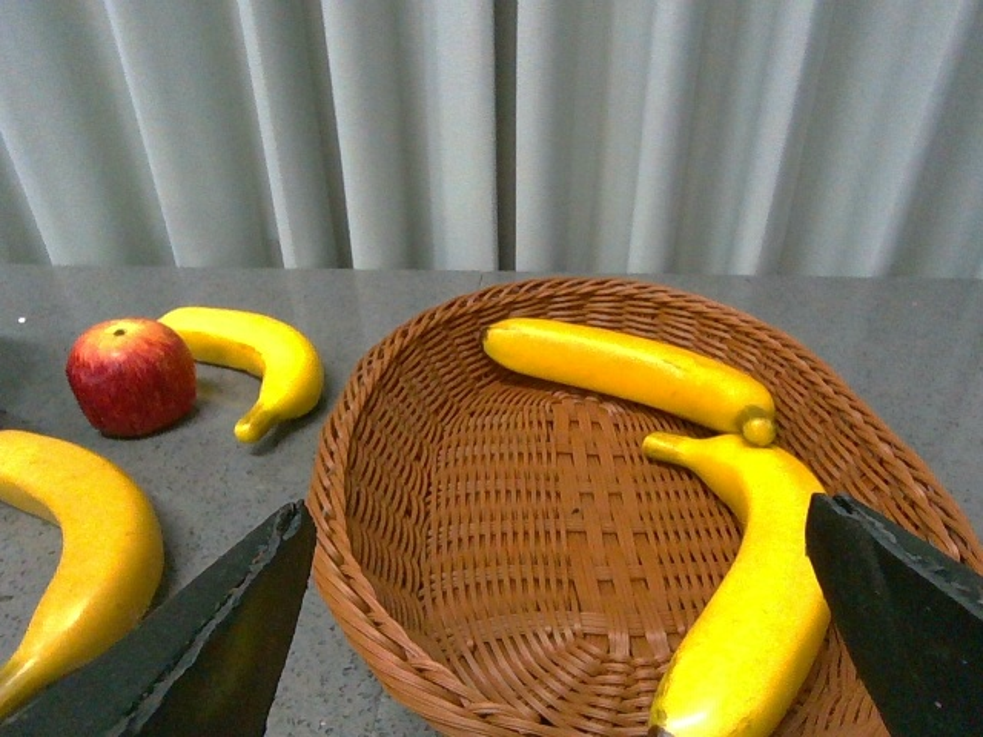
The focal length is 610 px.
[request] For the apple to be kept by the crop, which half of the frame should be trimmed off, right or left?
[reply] right
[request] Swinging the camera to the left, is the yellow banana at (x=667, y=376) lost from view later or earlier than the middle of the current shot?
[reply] earlier
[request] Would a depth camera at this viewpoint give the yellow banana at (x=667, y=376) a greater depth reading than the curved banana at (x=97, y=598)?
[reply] yes
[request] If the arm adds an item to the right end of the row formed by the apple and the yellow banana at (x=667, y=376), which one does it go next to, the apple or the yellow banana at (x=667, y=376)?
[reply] the yellow banana
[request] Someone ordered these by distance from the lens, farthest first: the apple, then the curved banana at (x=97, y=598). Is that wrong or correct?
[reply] correct
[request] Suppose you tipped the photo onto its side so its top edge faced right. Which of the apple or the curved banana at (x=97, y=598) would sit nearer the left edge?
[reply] the curved banana
